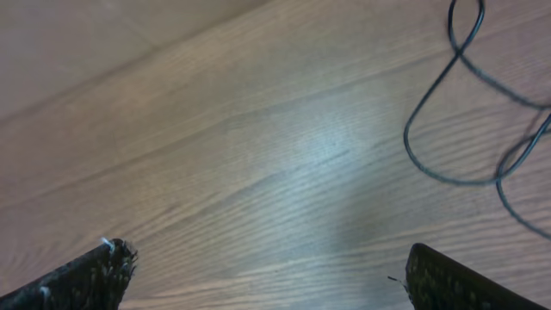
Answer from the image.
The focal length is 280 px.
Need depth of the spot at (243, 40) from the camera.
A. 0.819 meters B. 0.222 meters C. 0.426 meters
C. 0.426 meters

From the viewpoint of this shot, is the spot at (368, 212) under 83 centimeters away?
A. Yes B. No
A. Yes

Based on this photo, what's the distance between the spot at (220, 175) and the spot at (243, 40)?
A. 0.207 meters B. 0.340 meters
A. 0.207 meters

